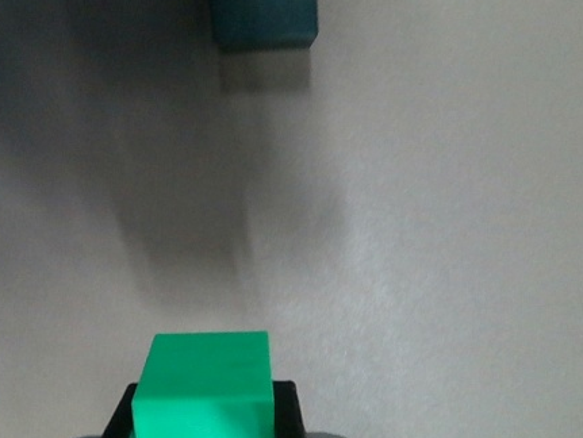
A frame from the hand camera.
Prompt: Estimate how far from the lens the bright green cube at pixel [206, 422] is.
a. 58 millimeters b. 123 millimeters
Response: b

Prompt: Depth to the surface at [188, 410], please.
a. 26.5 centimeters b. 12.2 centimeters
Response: b

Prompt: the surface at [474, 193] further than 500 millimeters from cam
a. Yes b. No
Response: b

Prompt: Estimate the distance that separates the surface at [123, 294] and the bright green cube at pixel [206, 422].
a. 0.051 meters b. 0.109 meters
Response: b

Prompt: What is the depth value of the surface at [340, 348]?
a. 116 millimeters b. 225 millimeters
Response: b

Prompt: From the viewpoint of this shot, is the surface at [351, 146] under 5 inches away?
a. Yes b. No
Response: b

